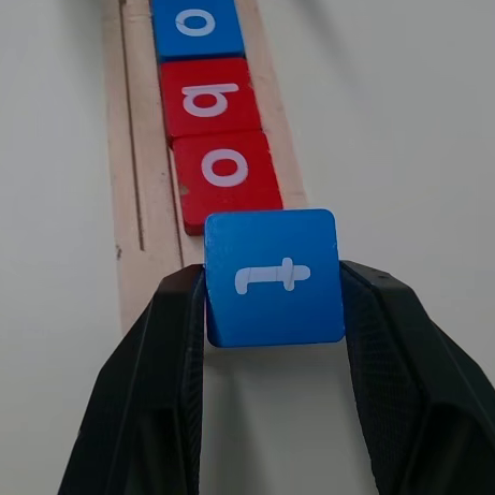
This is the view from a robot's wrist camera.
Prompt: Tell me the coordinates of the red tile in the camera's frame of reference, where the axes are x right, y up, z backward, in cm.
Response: (-0.6, 4.3, -13.2)

